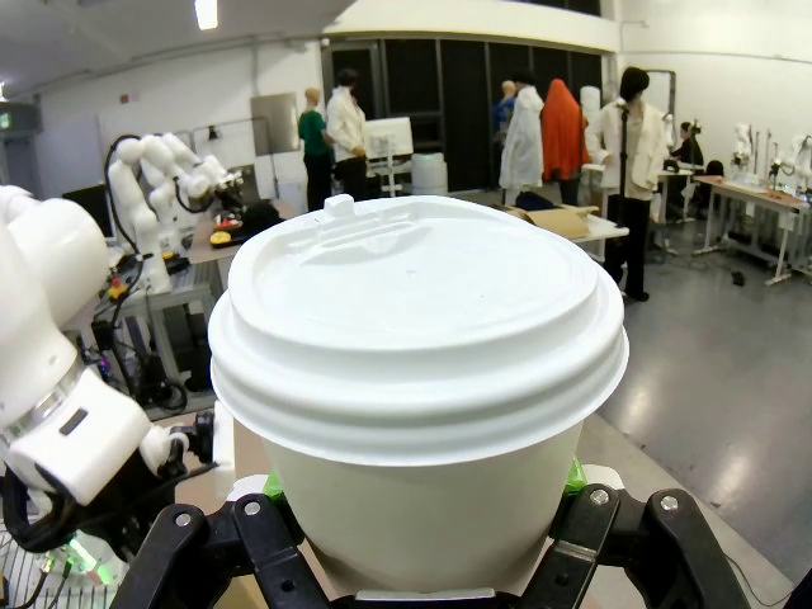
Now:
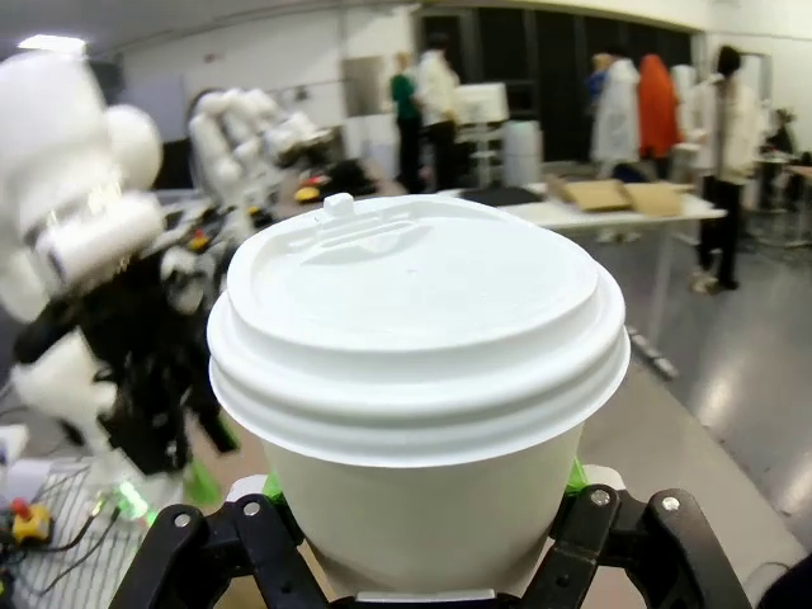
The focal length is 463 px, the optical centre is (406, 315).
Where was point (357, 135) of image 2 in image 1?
[267, 174]
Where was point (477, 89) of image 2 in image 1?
[385, 123]
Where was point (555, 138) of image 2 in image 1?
[461, 168]
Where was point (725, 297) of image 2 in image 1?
[635, 309]
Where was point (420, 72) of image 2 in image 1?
[330, 109]
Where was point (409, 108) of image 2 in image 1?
[319, 145]
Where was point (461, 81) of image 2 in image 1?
[368, 116]
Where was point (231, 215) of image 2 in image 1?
[147, 261]
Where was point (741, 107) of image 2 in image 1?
[645, 126]
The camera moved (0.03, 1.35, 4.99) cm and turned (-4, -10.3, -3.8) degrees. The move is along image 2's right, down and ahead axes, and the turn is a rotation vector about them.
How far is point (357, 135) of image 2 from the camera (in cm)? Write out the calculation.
Same point in image 1: (267, 174)
Lens distortion: too large to triangulate
Estimated depth ≈ 600.4 cm
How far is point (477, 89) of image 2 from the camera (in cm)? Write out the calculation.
Same point in image 1: (385, 123)
Lens distortion: too large to triangulate
Estimated depth ≈ 454.7 cm
